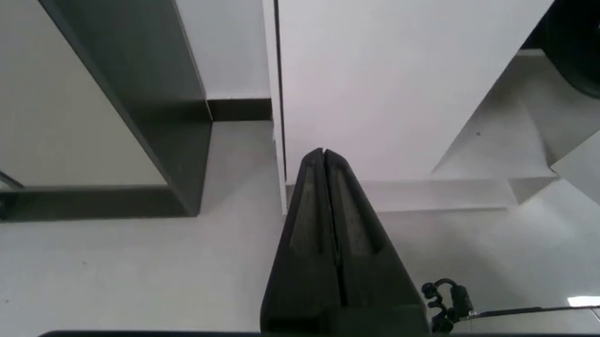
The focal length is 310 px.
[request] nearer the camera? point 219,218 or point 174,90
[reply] point 174,90
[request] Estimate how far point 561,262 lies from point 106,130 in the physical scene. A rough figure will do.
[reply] 782 millimeters
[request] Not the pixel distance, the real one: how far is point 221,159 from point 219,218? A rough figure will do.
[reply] 141 millimeters
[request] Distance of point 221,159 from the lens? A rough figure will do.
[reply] 678 millimeters
